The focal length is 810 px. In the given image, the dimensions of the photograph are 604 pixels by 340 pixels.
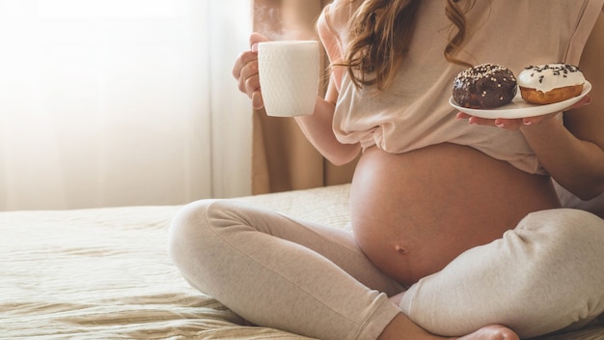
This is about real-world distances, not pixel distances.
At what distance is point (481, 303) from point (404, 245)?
0.65 ft

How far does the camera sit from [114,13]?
2395mm

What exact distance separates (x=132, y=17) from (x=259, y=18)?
1.24 ft

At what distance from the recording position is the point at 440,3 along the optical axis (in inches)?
51.0

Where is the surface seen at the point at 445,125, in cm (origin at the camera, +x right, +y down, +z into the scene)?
(22, -7, 124)

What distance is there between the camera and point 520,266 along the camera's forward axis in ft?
3.45

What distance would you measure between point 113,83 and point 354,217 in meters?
1.32

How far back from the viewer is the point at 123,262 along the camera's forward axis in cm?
154

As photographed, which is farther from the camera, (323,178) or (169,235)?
(323,178)

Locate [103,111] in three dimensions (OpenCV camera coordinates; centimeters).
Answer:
(-60, -18, 244)

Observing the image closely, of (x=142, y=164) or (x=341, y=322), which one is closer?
(x=341, y=322)

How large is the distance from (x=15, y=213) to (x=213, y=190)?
849 millimetres

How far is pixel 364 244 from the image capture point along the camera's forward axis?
4.37ft

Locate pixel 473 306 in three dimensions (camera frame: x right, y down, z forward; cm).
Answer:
(23, 18, 109)

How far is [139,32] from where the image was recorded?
2.43 m

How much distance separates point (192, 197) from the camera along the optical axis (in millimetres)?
2602

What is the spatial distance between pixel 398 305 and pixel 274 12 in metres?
1.40

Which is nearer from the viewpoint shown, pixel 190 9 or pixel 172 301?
pixel 172 301

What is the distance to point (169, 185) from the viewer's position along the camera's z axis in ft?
8.45

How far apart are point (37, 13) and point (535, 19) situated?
158 cm

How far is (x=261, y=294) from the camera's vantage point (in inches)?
46.8
